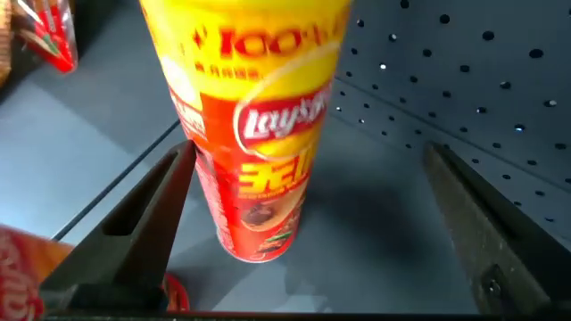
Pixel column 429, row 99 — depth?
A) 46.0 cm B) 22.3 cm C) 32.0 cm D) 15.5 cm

B

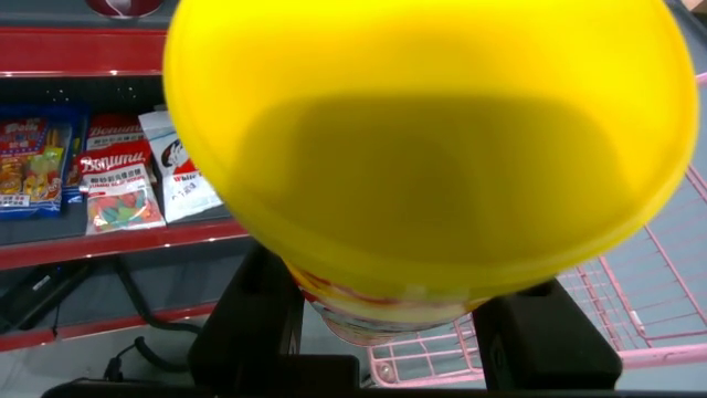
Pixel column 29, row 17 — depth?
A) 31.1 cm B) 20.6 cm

A

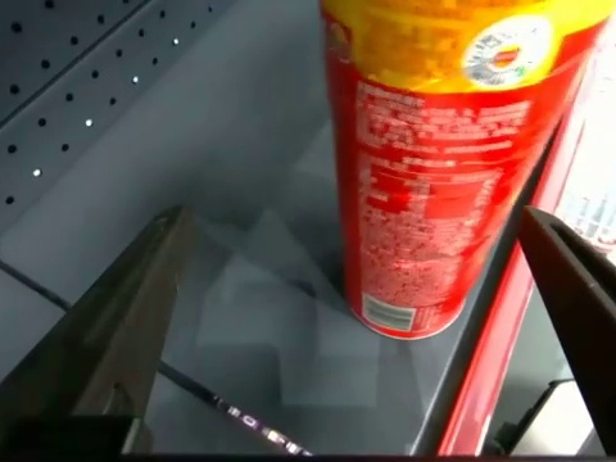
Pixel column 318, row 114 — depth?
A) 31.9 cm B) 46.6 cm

A

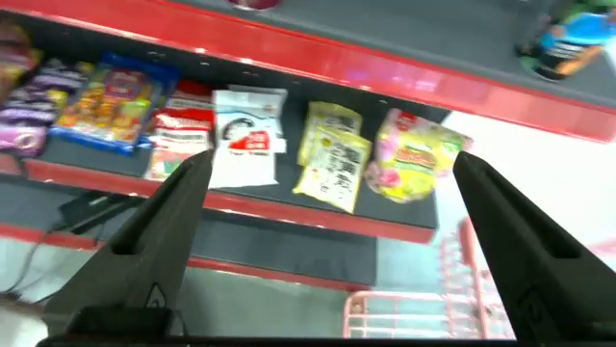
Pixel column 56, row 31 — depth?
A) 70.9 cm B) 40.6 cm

A

